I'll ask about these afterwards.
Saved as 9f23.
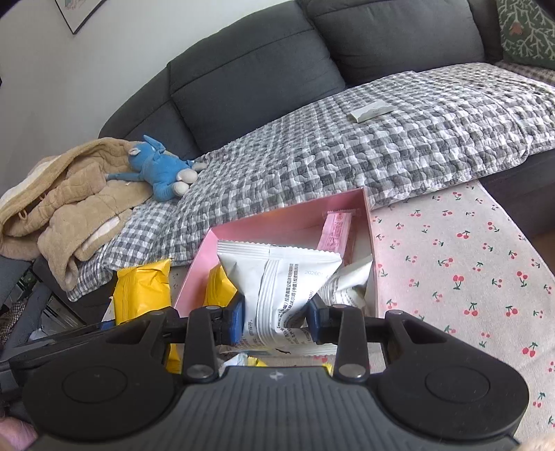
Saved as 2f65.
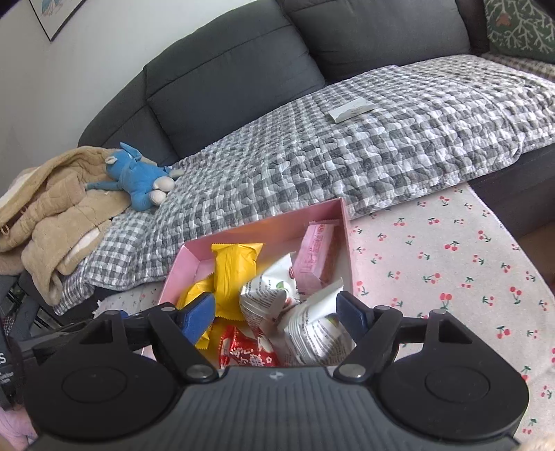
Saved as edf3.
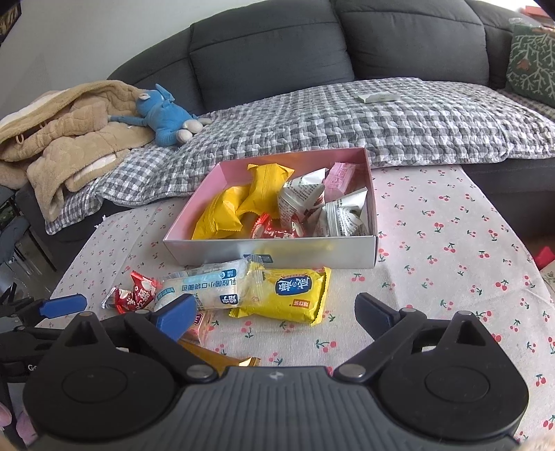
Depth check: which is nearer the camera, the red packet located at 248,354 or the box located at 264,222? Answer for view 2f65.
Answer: the red packet
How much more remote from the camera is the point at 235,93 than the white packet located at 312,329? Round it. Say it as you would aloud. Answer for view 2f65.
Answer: fifty-two centimetres
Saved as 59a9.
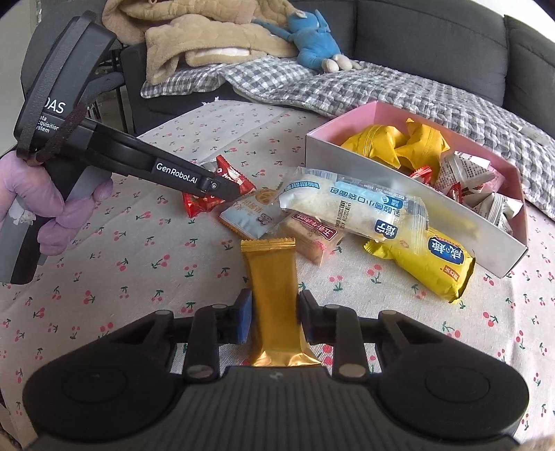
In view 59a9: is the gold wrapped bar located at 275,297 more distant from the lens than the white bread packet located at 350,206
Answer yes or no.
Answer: no
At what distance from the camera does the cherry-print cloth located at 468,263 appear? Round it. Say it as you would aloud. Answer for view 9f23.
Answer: twenty-two centimetres
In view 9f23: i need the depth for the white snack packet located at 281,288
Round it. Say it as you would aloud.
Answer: thirteen centimetres
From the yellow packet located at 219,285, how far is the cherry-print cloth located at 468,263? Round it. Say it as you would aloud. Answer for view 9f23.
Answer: twenty-nine centimetres
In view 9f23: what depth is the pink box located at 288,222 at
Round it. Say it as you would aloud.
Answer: thirty-eight centimetres
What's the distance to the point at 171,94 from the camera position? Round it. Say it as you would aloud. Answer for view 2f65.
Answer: seventy-five centimetres
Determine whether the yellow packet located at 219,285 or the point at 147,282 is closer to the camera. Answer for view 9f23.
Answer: the point at 147,282
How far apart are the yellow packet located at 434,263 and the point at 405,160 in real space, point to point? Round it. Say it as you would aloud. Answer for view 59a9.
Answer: fifteen centimetres
